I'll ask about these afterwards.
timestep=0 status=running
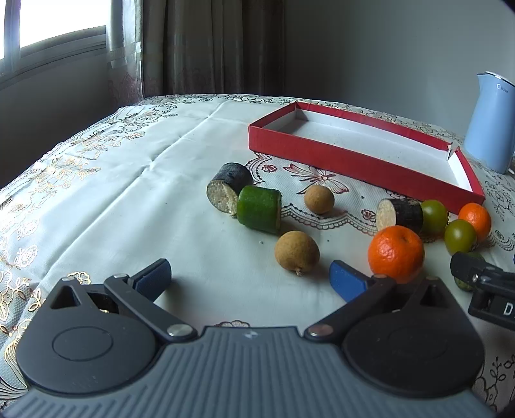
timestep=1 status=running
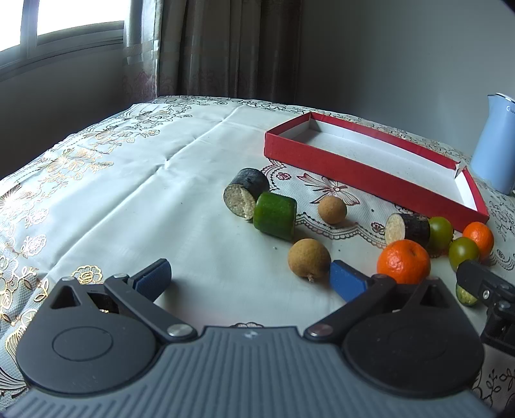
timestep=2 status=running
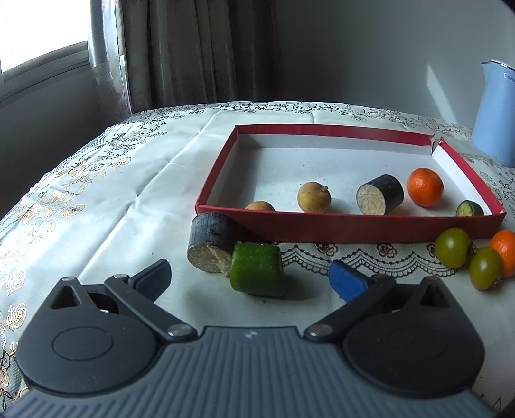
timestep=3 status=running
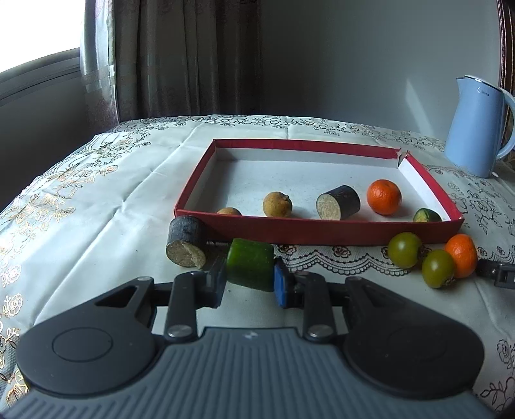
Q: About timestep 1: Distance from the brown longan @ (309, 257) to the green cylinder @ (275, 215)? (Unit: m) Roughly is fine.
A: Around 0.04 m.
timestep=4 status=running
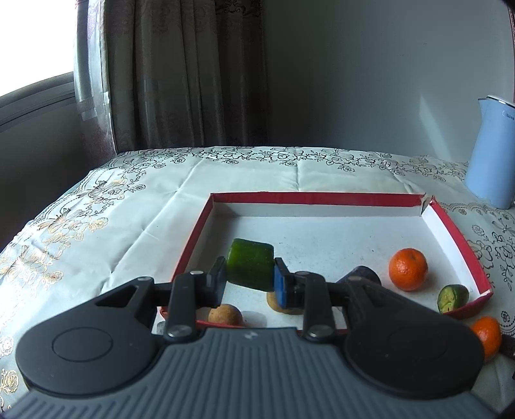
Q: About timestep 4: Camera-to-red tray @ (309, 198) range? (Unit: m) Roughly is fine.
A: It's about 0.31 m away.
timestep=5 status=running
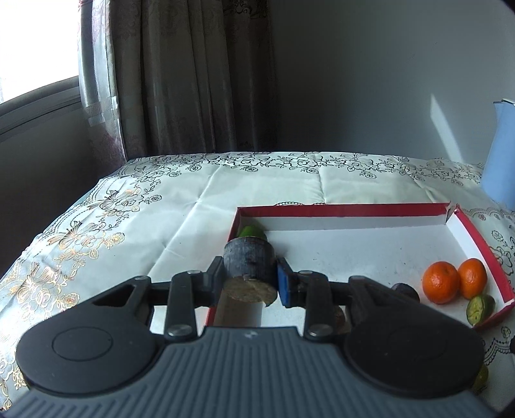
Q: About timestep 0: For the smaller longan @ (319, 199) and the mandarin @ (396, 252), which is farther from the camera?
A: It would be the smaller longan.
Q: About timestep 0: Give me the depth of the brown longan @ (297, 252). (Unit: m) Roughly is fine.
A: I'd estimate 0.15 m.
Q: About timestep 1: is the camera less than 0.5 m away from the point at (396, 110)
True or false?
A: False
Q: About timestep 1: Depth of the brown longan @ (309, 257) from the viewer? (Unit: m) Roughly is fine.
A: Approximately 0.15 m.
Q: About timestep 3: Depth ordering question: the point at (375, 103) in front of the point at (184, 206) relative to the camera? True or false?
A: False
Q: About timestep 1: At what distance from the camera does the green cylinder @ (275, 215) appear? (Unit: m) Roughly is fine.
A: Around 0.18 m.
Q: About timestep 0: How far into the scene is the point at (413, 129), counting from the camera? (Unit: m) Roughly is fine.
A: I'd estimate 0.49 m.
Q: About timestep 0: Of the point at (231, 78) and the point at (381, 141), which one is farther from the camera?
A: The point at (231, 78), it's more distant.
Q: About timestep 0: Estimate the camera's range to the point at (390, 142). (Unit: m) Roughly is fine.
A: The camera is 0.36 m from the point at (390, 142).
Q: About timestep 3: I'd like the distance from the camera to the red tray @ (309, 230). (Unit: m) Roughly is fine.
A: I'd estimate 0.21 m.
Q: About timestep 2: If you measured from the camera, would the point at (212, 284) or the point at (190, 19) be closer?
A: It looks like the point at (212, 284) is nearer.
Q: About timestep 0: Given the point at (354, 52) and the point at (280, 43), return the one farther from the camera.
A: The farther one is the point at (280, 43).
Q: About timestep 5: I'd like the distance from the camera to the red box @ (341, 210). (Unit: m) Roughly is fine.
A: Roughly 0.29 m from the viewpoint.
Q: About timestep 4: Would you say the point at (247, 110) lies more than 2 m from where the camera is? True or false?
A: False
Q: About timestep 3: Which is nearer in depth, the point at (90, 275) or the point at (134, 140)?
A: The point at (90, 275) is closer to the camera.
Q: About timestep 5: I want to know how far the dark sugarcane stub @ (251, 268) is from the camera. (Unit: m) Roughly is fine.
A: That's 0.12 m.
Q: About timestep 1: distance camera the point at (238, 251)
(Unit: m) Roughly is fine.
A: That's 0.18 m.
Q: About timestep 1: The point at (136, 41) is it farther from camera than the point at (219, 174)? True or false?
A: True
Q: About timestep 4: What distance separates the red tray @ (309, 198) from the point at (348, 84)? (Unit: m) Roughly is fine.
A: approx 0.91 m
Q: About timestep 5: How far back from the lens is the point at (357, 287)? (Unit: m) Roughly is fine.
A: Close to 0.08 m.
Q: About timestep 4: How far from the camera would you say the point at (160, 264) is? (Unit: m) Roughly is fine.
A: Roughly 0.25 m from the viewpoint.
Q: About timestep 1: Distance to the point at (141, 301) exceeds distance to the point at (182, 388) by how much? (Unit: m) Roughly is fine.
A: Around 0.04 m deeper.
